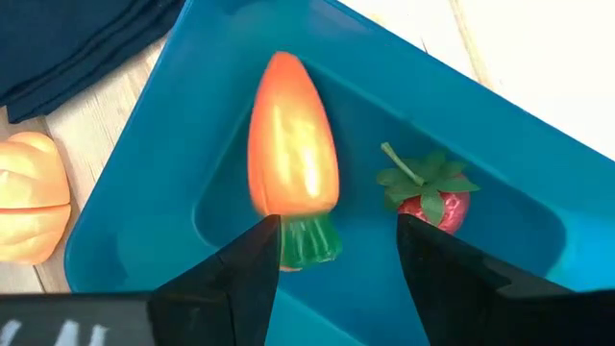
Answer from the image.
Does the carrot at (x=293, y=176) sit sideways between the small strawberry at (x=428, y=191) and the image's right edge?
Answer:
no
Which way should the small strawberry at (x=428, y=191) slide to get farther from the centre of the photo, left or right?
Answer:
right
